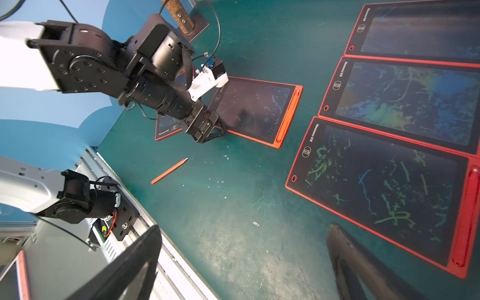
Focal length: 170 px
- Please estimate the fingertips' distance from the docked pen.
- 31.0 centimeters
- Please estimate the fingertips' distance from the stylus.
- 39.0 centimeters
